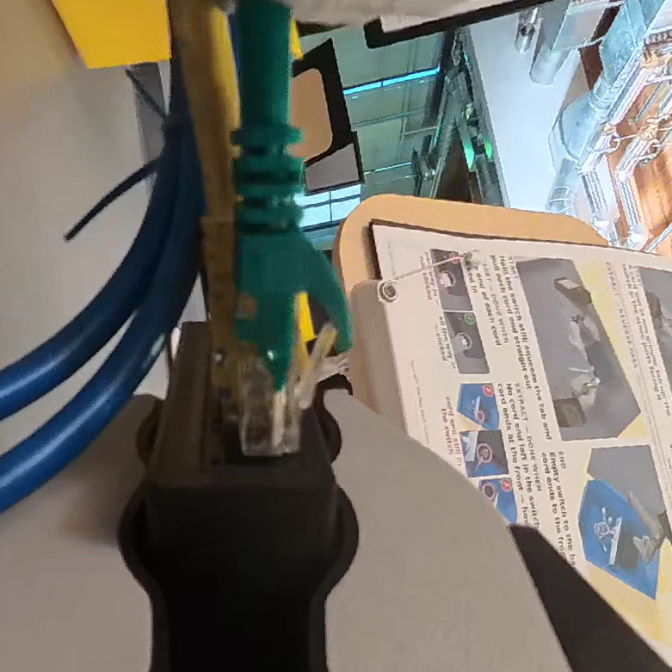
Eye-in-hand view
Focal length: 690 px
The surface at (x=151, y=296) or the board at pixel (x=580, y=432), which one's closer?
The surface at (x=151, y=296).

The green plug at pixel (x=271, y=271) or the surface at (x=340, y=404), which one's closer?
The green plug at pixel (x=271, y=271).

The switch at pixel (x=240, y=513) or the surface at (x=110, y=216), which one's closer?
The switch at pixel (x=240, y=513).

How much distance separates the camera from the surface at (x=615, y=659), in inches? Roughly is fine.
3 in.

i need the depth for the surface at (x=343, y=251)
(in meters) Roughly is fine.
0.42 m.

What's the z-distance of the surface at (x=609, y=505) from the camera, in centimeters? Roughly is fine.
45 cm.

